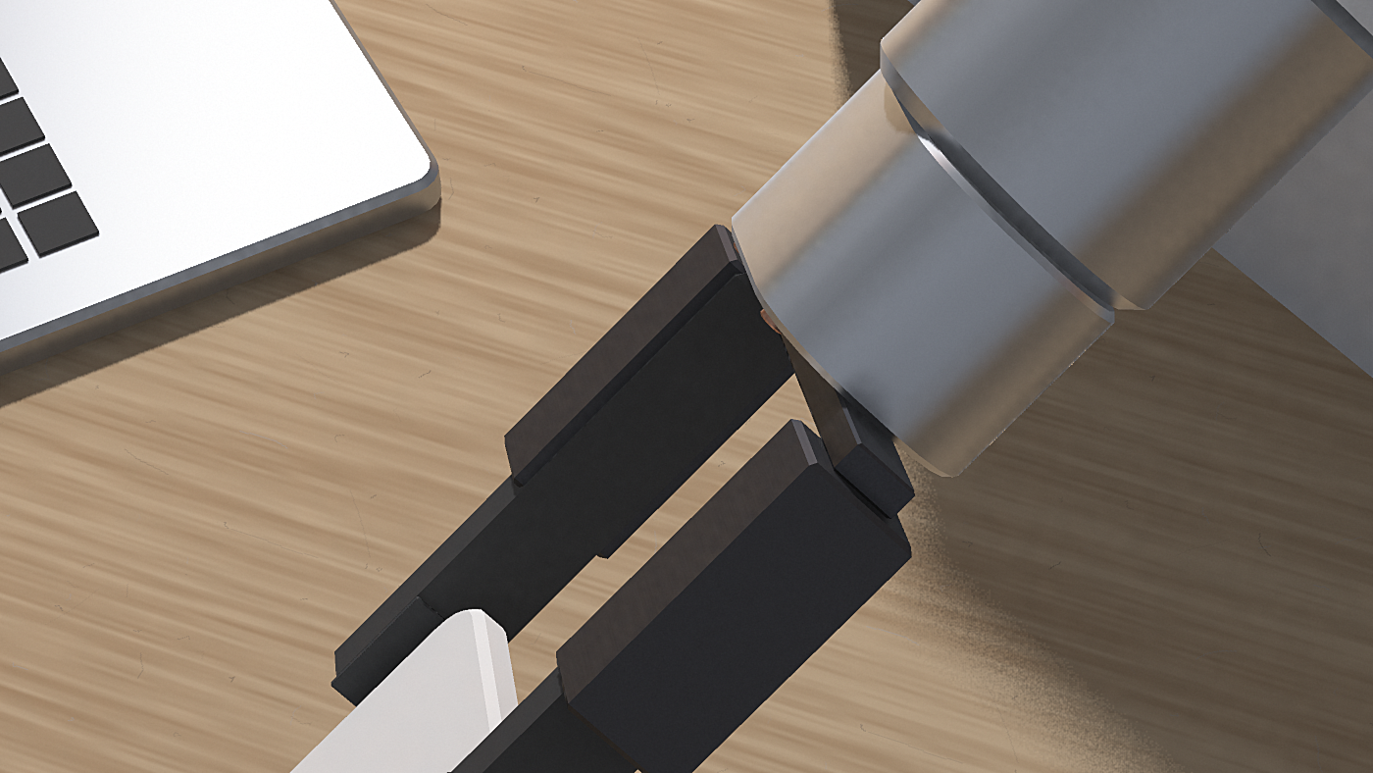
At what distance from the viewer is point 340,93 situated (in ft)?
4.308

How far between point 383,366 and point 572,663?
0.481 metres

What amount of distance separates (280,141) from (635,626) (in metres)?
0.539

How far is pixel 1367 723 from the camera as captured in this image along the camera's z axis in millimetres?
1175

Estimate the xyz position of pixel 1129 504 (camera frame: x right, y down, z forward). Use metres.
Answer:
(0.105, 0.028, 1.222)

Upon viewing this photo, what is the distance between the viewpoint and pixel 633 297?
1.276 metres

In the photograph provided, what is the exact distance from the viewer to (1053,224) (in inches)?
31.22

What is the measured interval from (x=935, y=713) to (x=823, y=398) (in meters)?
0.392

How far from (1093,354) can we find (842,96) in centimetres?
10.9

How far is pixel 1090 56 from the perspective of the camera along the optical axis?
788mm

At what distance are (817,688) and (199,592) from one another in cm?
15.0

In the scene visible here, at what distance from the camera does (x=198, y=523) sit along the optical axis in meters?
1.236

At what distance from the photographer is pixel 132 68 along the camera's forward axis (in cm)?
132.4

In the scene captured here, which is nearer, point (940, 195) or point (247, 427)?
point (940, 195)

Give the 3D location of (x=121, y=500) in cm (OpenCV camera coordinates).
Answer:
(-13.6, 2.8, 124.2)

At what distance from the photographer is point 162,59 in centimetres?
132.5

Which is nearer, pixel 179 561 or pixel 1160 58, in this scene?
pixel 1160 58

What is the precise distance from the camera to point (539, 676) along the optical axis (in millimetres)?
1198

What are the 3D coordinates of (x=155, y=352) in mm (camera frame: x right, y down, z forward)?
(-131, -8, 1274)

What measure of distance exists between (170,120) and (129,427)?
0.094 m
